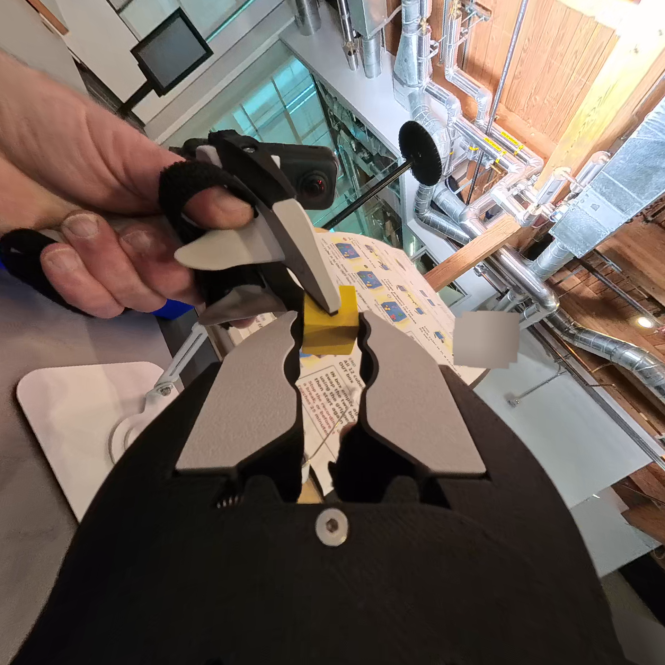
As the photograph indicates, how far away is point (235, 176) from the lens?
135 mm

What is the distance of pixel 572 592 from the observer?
0.05 meters

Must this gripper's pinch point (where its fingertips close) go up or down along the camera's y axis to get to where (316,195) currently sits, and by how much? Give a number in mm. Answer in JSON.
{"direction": "up", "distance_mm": 104}

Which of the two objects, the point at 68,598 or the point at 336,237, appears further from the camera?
the point at 336,237

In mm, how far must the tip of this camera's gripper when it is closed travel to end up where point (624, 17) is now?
2700

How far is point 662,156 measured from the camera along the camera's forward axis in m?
1.33

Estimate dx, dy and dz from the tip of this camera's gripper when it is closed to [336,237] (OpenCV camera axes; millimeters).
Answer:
(6, -132, 269)

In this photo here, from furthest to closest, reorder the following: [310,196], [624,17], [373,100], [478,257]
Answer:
[373,100] > [478,257] > [624,17] > [310,196]

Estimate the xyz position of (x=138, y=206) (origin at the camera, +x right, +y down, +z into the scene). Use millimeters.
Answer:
(-98, -63, 141)

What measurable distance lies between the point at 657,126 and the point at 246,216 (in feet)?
6.93

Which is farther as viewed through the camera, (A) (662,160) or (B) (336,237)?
(A) (662,160)

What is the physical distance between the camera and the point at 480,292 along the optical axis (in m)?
3.82

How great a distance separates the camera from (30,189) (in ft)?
0.42

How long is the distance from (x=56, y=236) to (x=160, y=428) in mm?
132

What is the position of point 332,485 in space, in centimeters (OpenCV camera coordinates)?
(0.0, 11.8, 21.6)

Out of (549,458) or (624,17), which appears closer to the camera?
(624,17)

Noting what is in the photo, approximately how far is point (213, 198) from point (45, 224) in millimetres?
88

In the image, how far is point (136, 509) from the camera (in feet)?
0.18

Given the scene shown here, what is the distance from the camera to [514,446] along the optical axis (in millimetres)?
68

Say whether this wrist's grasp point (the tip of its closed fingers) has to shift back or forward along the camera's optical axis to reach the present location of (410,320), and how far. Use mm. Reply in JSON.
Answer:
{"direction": "forward", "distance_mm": 230}

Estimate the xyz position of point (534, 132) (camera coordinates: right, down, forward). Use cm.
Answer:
(198.3, -196.2, 274.2)

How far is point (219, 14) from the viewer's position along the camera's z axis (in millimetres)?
3647

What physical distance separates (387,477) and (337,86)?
15.396 ft

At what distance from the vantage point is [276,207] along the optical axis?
0.12 m

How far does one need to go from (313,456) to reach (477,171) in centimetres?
384.6

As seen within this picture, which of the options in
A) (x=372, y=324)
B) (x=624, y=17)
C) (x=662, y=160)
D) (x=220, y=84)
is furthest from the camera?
(x=220, y=84)

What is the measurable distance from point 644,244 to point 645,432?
2.51 m
